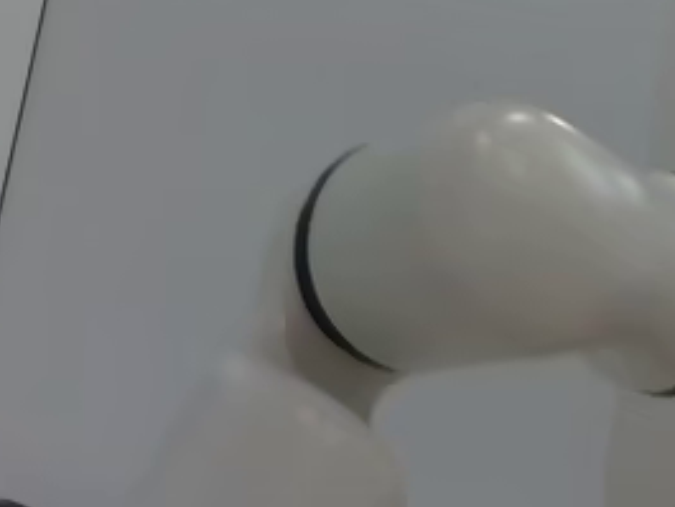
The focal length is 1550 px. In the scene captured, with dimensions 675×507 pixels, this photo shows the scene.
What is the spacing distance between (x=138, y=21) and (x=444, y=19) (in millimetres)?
197

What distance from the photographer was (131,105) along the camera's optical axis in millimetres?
983

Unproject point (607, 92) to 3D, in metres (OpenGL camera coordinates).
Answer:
(0.169, 0.101, -0.986)

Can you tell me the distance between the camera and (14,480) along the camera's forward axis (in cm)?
92.7

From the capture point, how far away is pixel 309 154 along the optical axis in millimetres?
976

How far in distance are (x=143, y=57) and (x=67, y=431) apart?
244mm

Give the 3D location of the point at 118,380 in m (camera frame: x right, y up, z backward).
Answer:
(-0.133, -0.078, -0.942)

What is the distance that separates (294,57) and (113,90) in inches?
4.65

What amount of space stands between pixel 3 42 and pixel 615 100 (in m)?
0.38

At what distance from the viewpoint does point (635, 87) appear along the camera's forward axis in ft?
3.24

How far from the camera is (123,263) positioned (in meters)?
0.96

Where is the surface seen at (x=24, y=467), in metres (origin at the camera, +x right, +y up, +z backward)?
(-0.188, -0.129, -0.929)

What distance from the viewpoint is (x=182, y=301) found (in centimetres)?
95.4

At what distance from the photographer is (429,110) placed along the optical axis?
983mm

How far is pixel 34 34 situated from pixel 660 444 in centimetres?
98.4

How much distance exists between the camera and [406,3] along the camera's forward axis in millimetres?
999

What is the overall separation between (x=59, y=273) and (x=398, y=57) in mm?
255

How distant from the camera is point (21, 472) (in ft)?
3.05
